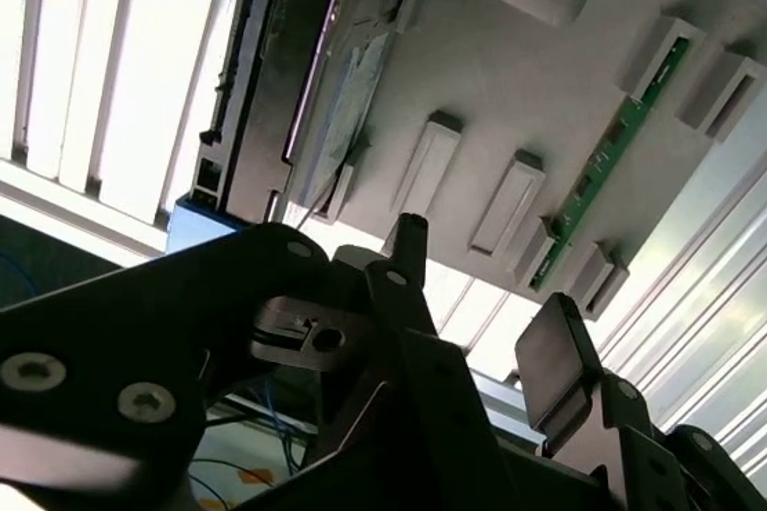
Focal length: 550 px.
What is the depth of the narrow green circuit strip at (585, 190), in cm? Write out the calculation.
Actual size ~ 13.2 cm
Endpoints: (529, 283), (678, 39)
Size in the image = sqrt((678 - 529)**2 + (283 - 39)**2) = 286 px
Depth = focal length * actual size / size in the image = 550 * 13.2 / 286 = 25.4 cm
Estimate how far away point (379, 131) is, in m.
0.28
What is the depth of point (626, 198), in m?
0.29
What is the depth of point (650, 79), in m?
0.24
